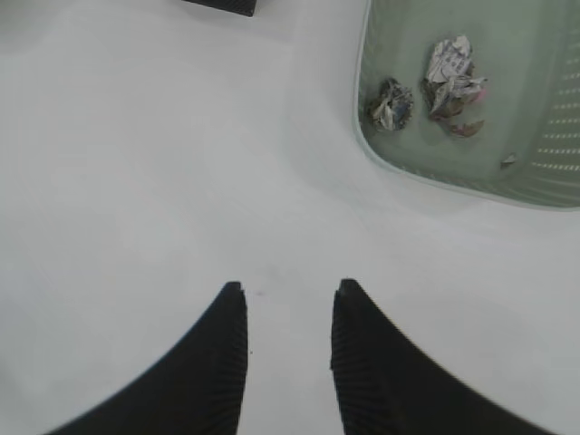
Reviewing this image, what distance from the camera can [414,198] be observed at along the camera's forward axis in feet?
1.068

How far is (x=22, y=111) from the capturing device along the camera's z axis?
13.36 inches

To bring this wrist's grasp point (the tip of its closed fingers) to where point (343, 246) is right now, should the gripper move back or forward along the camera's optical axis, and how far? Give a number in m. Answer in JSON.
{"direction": "forward", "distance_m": 0.207}

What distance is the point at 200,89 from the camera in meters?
0.333

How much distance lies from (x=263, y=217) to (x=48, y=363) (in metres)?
0.197

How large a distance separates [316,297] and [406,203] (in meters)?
0.096

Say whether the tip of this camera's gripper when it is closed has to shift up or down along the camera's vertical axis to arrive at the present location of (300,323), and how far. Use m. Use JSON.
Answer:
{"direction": "down", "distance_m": 0.066}

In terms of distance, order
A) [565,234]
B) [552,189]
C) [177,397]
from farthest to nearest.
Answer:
[565,234]
[552,189]
[177,397]

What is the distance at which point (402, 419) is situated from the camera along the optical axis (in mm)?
62

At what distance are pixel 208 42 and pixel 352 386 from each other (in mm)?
295

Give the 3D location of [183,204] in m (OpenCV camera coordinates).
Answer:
(-0.081, 0.003, 0.333)

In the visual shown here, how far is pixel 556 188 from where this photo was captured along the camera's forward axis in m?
0.270

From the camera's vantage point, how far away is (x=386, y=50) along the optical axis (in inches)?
12.71

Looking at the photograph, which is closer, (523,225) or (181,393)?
(181,393)

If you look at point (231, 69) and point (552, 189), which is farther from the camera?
point (231, 69)

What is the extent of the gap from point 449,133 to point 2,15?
1.141 feet

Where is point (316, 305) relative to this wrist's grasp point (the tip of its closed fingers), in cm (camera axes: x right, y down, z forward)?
(2.0, 5.3, 20.8)

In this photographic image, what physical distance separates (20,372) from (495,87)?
41.1 cm

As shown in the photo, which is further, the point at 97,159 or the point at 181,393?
the point at 97,159

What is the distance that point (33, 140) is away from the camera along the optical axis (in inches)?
13.34

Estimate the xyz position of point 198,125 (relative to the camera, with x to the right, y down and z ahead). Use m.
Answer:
(-0.070, -0.056, 0.333)

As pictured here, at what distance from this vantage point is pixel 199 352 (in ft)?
0.269

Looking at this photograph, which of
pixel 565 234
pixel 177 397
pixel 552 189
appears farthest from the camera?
pixel 565 234

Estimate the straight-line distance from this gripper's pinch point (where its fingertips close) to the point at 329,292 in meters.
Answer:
0.214

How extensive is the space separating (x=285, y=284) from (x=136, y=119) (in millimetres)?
166

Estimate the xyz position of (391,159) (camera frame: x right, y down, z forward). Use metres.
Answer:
(0.072, -0.029, 0.322)

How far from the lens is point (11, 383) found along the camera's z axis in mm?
340
